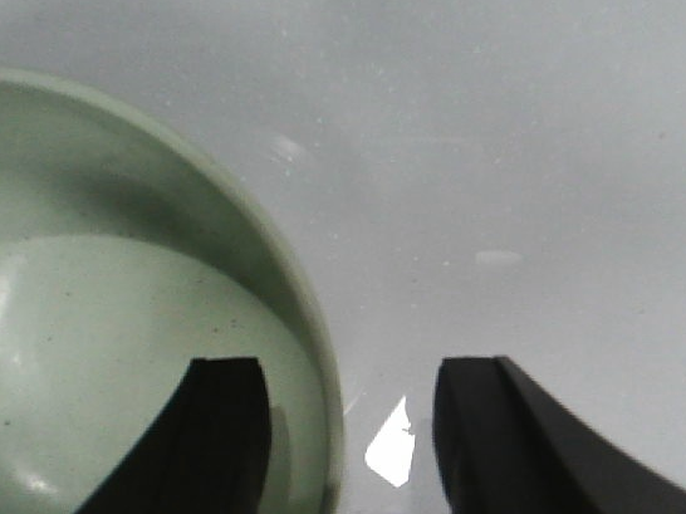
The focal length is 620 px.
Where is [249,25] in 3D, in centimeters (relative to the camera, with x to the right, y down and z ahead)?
(-2.3, -5.7, 15.2)

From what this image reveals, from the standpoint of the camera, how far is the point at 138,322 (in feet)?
0.536

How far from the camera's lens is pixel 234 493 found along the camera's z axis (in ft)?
0.264

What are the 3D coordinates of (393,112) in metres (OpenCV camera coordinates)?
(0.013, -0.037, 0.156)

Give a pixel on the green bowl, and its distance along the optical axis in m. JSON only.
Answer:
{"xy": [89, 329], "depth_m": 0.165}

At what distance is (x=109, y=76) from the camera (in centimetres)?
15.6

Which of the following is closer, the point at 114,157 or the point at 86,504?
the point at 86,504

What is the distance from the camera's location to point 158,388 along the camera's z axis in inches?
6.51

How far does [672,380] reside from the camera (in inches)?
6.32

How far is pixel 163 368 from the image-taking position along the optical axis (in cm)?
16.4

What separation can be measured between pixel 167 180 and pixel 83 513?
0.289 ft

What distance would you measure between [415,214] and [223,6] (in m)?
0.070

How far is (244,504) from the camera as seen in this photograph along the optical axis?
0.087 metres

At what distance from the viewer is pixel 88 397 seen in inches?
6.57

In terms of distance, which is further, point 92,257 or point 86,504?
point 92,257

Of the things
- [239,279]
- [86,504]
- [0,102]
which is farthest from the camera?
[239,279]

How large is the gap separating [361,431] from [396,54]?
0.101 meters

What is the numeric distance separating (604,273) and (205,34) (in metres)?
0.116
